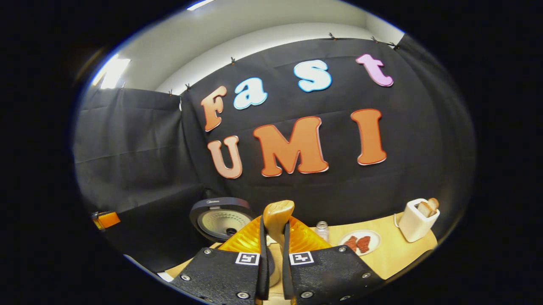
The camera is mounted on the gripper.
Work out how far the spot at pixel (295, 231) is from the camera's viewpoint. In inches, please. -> ~3.7in
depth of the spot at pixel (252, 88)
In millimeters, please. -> ~737mm
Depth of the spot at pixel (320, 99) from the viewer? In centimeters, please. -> ~60.7cm
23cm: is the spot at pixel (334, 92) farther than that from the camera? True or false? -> true
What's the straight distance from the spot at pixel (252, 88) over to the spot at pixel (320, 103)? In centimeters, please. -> ~42.2cm
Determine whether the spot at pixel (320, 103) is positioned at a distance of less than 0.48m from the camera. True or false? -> false
